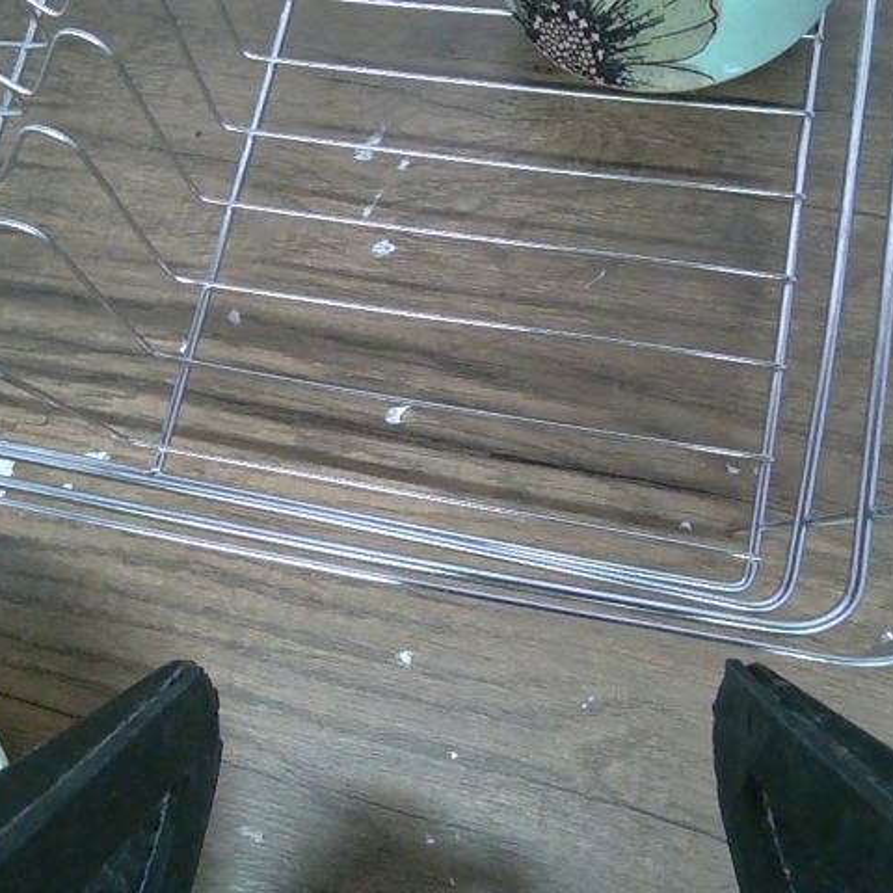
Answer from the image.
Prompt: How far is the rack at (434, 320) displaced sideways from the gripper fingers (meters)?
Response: 0.012 m to the left.

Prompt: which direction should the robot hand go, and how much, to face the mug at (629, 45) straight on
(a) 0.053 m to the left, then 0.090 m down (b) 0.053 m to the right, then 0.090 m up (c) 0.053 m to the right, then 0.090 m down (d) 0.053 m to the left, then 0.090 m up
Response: b

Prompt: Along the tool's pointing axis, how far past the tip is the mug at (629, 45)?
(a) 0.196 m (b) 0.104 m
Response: a

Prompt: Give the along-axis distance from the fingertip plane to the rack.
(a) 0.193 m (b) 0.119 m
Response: a

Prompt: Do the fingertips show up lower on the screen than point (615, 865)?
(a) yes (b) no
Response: b

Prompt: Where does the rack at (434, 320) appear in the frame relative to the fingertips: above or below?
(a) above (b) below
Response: a

